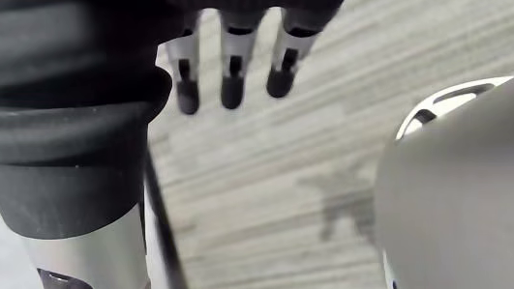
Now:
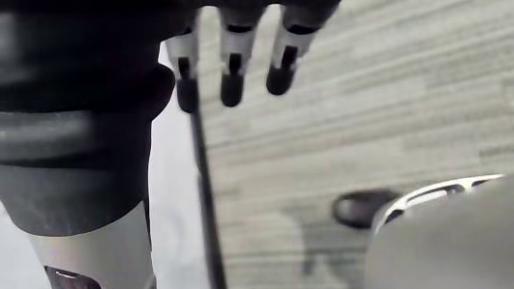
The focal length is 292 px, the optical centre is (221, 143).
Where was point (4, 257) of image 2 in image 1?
out of view
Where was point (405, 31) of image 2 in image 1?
[321, 58]
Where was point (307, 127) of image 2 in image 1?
[247, 159]
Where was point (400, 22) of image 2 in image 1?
[316, 49]
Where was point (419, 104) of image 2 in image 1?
[342, 129]
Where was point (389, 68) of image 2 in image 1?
[312, 95]
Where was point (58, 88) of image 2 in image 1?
on the gripper
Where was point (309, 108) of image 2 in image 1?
[246, 141]
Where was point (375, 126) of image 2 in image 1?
[306, 153]
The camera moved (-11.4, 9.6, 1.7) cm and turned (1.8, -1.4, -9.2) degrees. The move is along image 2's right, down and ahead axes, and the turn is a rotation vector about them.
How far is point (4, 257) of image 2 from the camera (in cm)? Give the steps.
Same point in image 1: out of view, so can't triangulate
Depth ~ 28.7 cm
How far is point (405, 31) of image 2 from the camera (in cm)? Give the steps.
Same point in image 1: (321, 58)
Lens distortion: small
With the camera's turn undone = (321, 58) rotated by (-1.8, 1.4, 9.2) degrees = (340, 85)
Parallax in x = 340 - 405 = -65 px
Pixels from centre = 340 - 221 = 119 px
Depth = (focal length * move right - pixels from centre * move ahead) / parallax = (292 * (-11.4) - 119 * 1.7) / (-65) = (-3328.8 - 202.3) / (-65) = -3531.1 / (-65) = 54.3 cm
